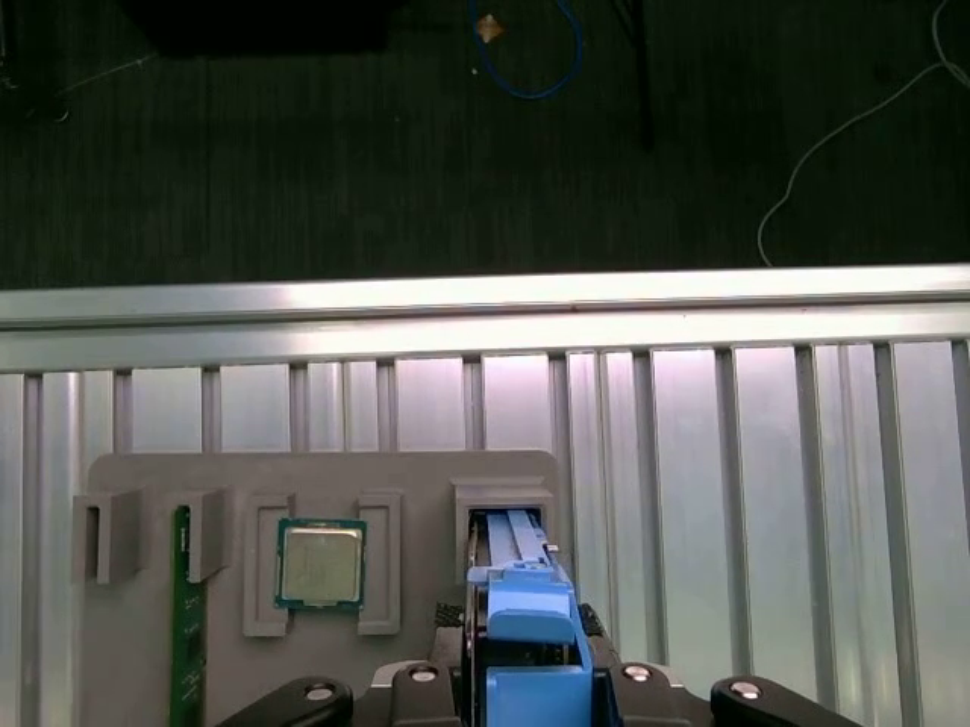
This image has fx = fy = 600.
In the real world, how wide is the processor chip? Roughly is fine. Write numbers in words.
thirty-five millimetres
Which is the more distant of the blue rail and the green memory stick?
the green memory stick
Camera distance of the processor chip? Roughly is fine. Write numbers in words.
two hundred forty-eight millimetres
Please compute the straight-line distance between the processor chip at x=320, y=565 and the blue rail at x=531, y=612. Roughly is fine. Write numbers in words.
one hundred forty-nine millimetres
